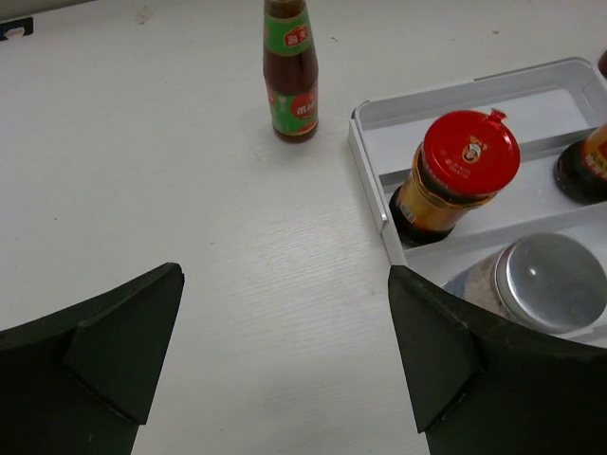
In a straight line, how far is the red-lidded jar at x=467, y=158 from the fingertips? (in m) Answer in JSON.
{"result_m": 0.171}
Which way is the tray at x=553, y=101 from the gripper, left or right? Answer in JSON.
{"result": "right"}
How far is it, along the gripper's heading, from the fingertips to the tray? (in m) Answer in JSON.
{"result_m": 0.306}
